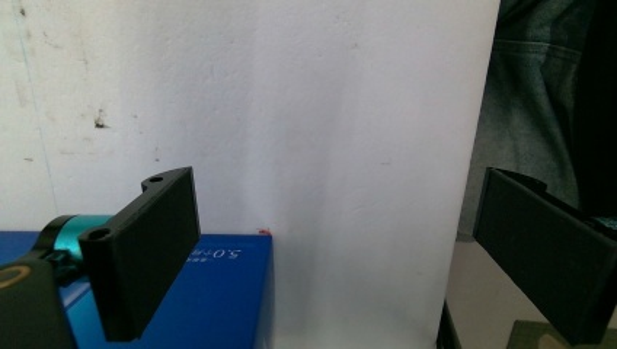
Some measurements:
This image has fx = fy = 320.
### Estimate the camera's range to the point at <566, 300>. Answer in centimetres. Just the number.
7.1

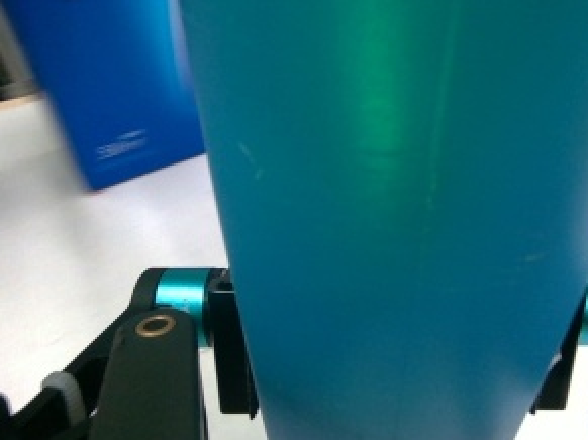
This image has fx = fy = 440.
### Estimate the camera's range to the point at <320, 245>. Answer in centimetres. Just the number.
5.1

